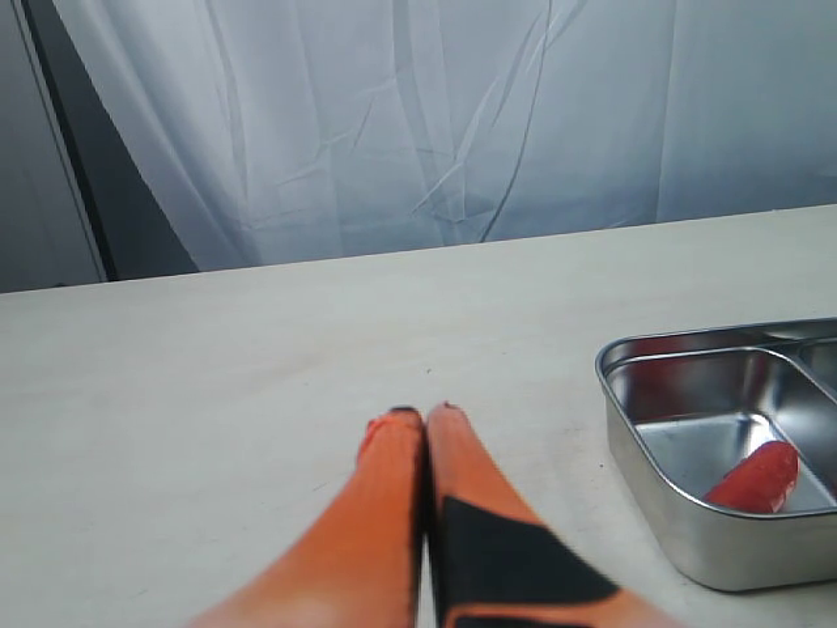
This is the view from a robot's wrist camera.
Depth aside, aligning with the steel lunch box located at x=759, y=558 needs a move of 0.15 m right and 0.15 m down.
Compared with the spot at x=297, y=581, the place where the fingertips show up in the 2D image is higher.
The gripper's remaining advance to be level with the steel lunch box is 0.13 m.
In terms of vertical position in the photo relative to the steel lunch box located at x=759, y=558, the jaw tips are further up.
